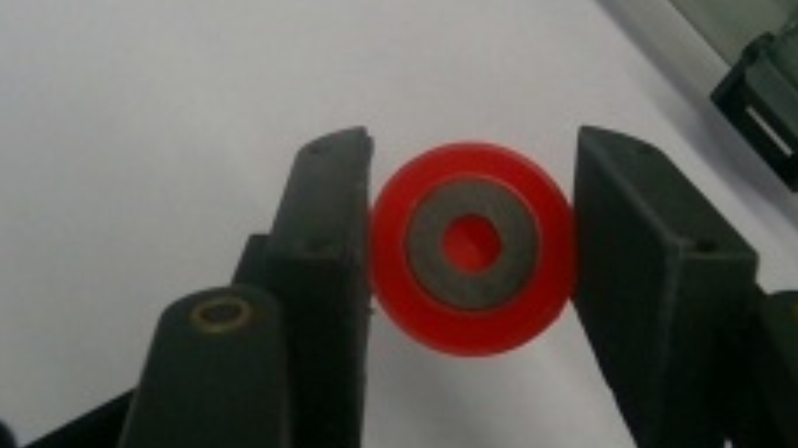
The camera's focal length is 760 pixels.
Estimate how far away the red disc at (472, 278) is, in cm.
8.7
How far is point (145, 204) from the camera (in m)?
0.166
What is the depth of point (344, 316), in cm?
7.1
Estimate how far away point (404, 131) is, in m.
0.169
